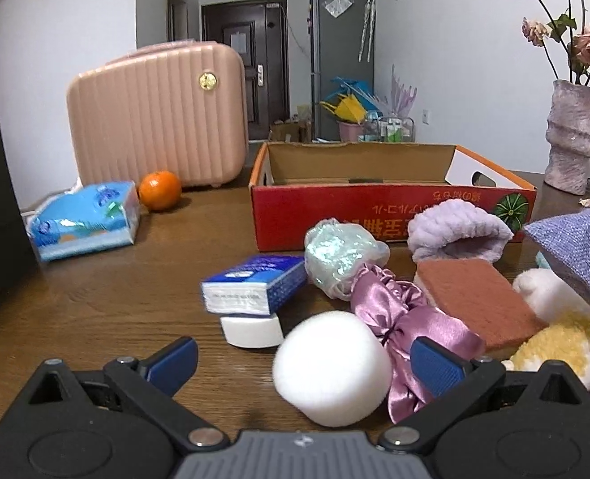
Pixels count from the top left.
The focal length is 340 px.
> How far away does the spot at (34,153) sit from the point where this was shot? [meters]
2.386 meters
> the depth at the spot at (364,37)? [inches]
101.6 inches
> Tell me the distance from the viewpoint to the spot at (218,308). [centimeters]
22.3 centimeters
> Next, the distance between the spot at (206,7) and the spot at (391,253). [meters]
4.922 meters
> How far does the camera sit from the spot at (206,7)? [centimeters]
374.8 centimeters
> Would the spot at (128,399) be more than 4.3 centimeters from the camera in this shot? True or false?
true
